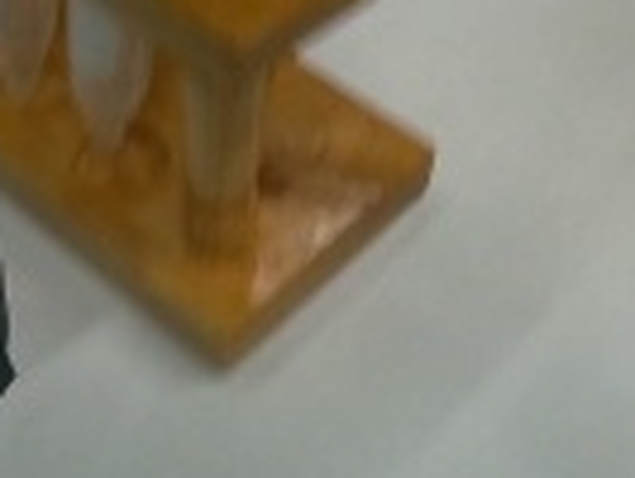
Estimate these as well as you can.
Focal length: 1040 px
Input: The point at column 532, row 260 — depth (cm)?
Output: ~23.0 centimetres.
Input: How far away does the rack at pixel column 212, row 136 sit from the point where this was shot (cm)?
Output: ~17.7 centimetres.
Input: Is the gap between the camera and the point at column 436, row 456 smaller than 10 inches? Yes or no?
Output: Yes.
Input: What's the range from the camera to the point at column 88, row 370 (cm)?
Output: ~20.9 centimetres.
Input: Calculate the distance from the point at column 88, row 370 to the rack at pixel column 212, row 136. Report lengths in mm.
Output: ~59 millimetres.
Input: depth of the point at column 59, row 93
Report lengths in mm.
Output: ~230 millimetres.
